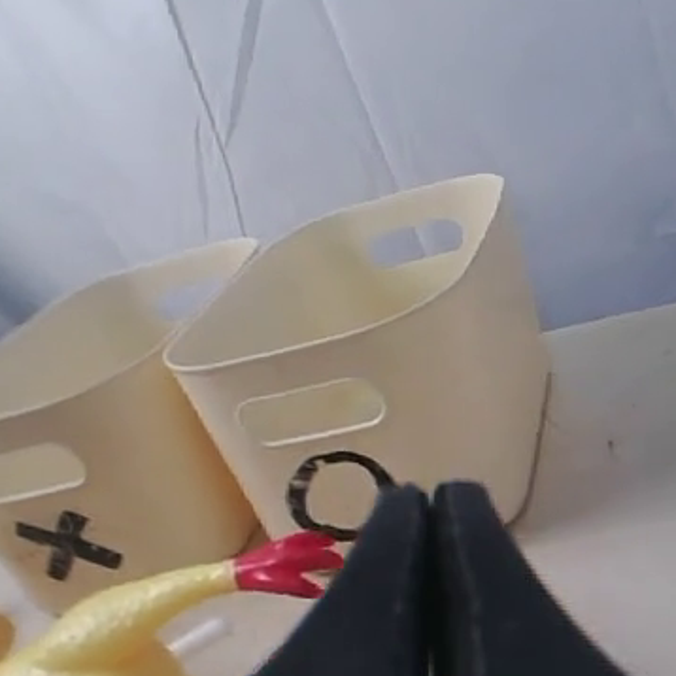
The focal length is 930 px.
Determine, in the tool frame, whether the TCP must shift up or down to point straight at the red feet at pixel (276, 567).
down

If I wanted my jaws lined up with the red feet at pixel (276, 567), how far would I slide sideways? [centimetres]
left 6.0

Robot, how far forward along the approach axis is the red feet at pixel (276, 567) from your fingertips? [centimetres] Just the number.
21.6

